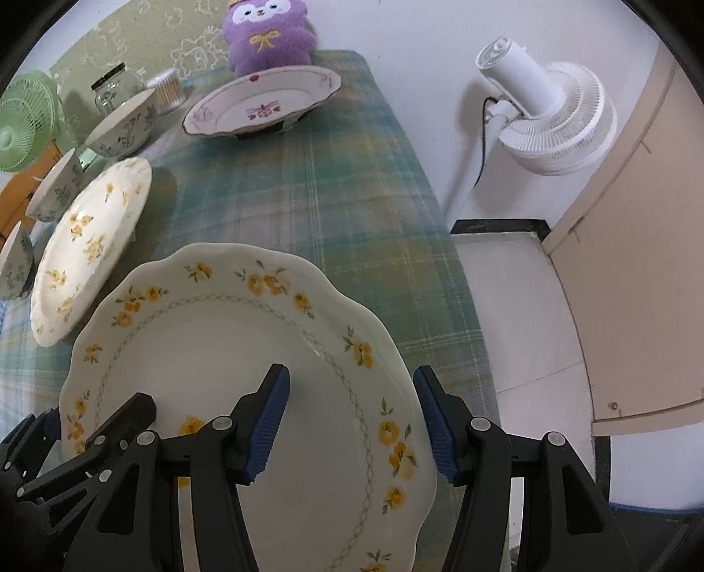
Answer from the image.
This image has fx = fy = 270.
does the spot at 309,173 sit closer to the lens than the plate at 220,352 does -> no
Estimate the real-world distance between the spot at 324,212 and the plate at 220,352. -> 111 mm
How far back from the lens is the spot at 324,212? -> 177 mm
Need the camera-distance difference: the spot at 491,122 minus the spot at 414,475. -> 298 mm
what depth is the spot at 348,224 at -> 172 mm
From where this photo was taken, how far away is the spot at 435,238? -> 166 mm
Along the viewing direction, how far away is the spot at 117,297? -> 119 mm
Give me the direct distance from the spot at 491,122 to the spot at 435,238. -> 423 mm
